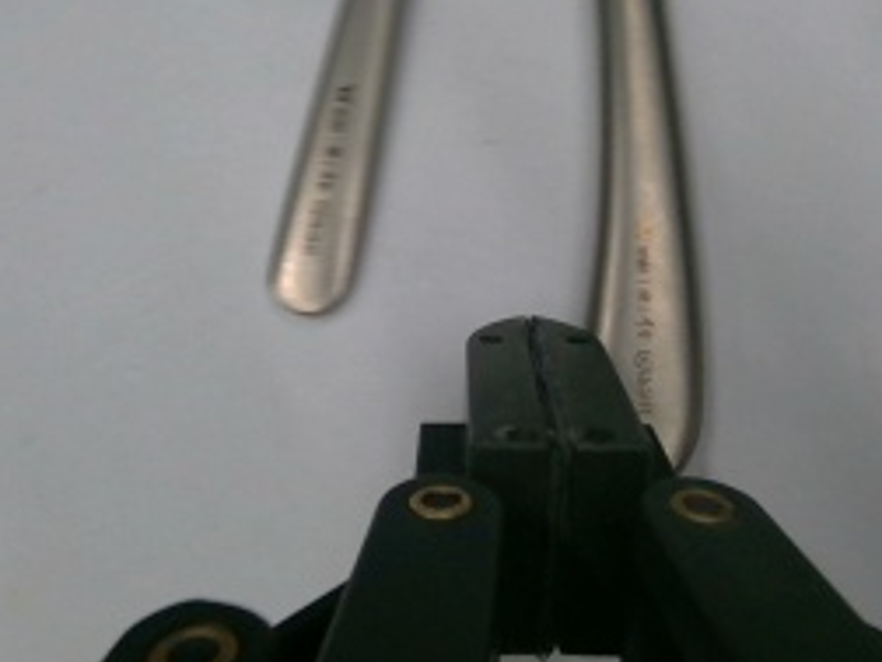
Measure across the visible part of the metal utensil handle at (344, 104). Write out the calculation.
Physical size ≈ 1.2 cm
Edges: (316, 99), (384, 113)
Size in pixels = √((384 − 316)² + (113 − 99)²) = 69 px
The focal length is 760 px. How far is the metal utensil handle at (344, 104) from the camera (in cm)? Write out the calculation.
Depth = focal length × physical size ÷ size in pixels = 760 × 1.2 ÷ 69 = 13.2 cm
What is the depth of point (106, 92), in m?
0.134
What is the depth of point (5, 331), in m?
0.123
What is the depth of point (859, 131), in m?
0.121
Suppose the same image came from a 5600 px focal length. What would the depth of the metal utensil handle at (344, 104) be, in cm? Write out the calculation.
Depth = focal length × physical size ÷ size in pixels = 5600 × 1.2 ÷ 69 = 97.4 cm
